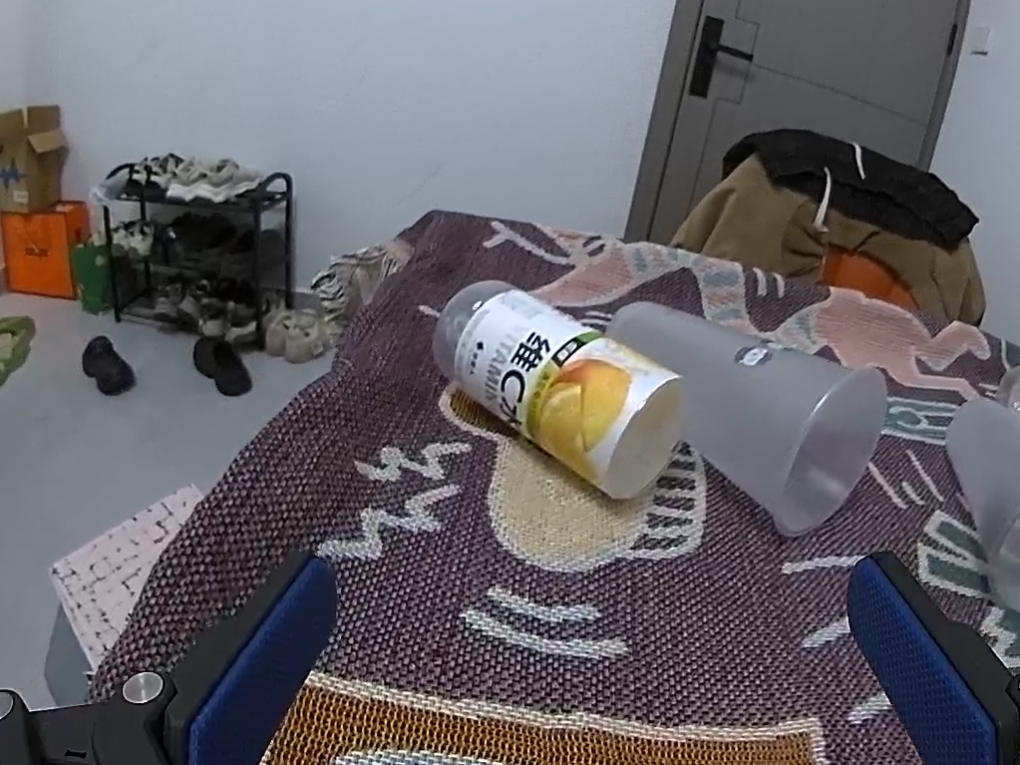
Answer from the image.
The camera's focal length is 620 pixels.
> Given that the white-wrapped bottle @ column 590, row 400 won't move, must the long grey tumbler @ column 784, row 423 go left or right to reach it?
left
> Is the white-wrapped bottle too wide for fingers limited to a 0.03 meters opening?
yes
